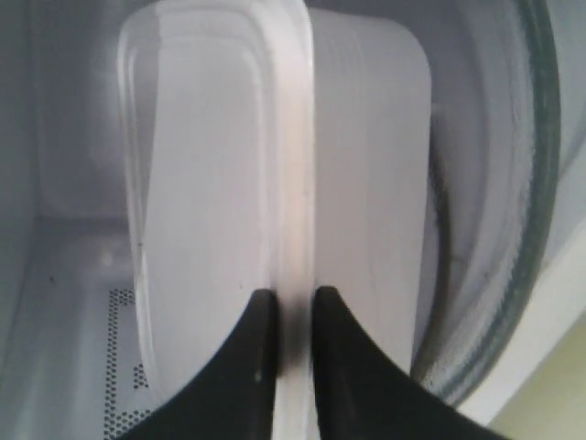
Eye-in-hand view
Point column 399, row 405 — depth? 0.068 m
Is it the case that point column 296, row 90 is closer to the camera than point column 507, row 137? yes
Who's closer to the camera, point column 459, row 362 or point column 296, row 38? point column 296, row 38
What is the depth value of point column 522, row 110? 0.144 m
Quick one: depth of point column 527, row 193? 0.141 m
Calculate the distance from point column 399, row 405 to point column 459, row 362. 0.111 m
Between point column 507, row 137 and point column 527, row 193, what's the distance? 0.020 m
